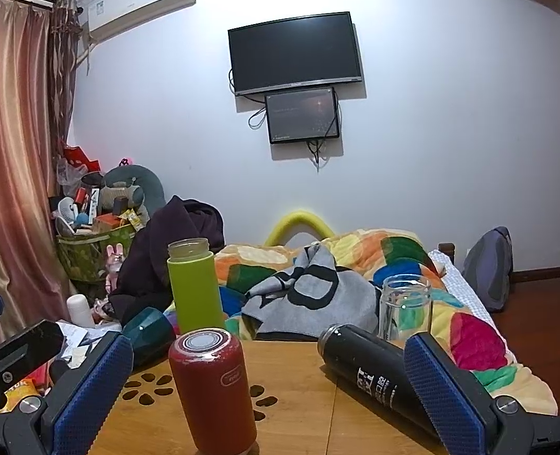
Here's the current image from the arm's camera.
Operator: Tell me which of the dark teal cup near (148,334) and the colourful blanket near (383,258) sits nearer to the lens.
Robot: the dark teal cup
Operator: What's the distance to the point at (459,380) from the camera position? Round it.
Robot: 8 cm
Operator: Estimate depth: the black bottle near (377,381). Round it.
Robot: 29 cm
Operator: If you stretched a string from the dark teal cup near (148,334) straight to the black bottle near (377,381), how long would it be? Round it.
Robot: 32 cm
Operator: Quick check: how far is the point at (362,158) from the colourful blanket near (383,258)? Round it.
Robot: 96 cm
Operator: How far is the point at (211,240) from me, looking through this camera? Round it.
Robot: 122 cm
